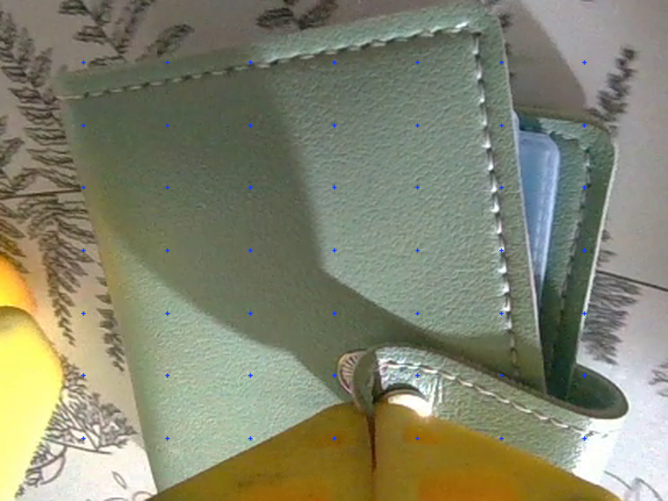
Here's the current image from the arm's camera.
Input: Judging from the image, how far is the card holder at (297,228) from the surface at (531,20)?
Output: 43 mm
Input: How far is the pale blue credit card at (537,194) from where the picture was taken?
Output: 84 mm
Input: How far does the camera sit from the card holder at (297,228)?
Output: 90 mm
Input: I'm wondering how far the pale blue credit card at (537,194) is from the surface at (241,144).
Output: 40 mm
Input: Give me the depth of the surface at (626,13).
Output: 80 mm
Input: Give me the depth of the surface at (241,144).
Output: 87 mm
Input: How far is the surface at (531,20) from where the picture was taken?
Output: 84 mm
